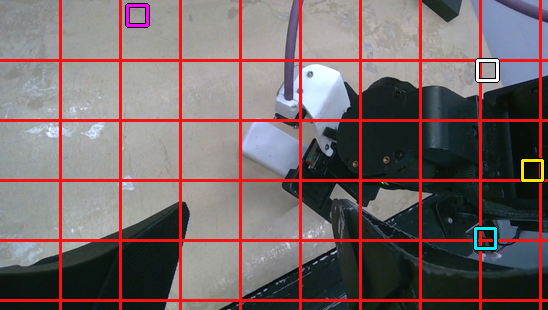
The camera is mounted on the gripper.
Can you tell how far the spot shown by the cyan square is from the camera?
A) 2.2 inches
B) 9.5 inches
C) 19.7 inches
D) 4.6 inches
C
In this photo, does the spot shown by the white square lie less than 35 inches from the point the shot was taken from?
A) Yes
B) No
A
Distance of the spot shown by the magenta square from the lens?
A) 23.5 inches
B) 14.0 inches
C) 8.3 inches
B
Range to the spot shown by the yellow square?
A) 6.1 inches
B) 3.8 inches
A
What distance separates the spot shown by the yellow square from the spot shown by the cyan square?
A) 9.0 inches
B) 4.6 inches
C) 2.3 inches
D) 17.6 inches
D
